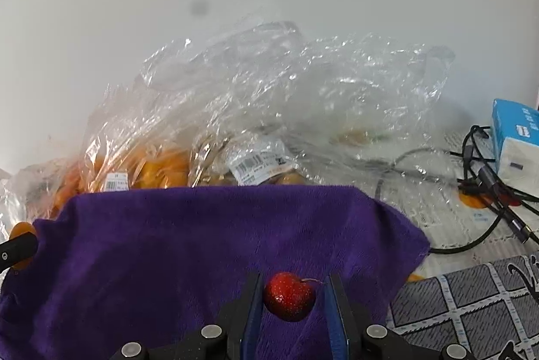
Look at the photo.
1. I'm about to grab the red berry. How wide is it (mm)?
23 millimeters.
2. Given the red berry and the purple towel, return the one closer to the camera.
The red berry.
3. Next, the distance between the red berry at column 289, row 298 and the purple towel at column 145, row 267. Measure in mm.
152 millimeters.
